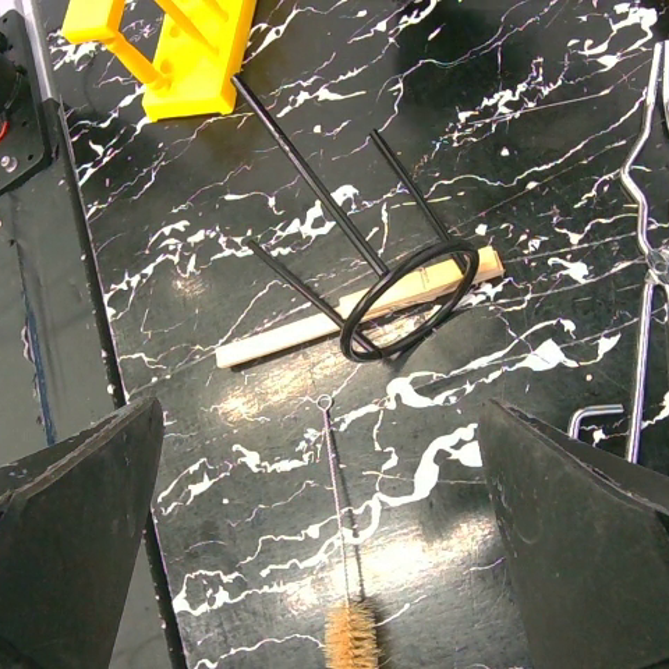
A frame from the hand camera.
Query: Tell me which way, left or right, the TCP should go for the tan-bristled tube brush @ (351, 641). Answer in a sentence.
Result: From the hand's current position, the tan-bristled tube brush @ (351, 641) is to the right.
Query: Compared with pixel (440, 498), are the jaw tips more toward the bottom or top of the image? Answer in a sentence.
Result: The jaw tips are closer to the top edge than pixel (440, 498).
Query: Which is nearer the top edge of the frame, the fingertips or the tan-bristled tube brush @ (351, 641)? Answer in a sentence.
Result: The fingertips are nearer the top of the frame than the tan-bristled tube brush @ (351, 641).
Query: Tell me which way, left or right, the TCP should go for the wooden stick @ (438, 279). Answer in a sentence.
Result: From the hand's current position, the wooden stick @ (438, 279) is to the right.
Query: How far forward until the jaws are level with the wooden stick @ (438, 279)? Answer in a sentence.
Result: To be level with the wooden stick @ (438, 279), the gripper must still advance 5.2 in.
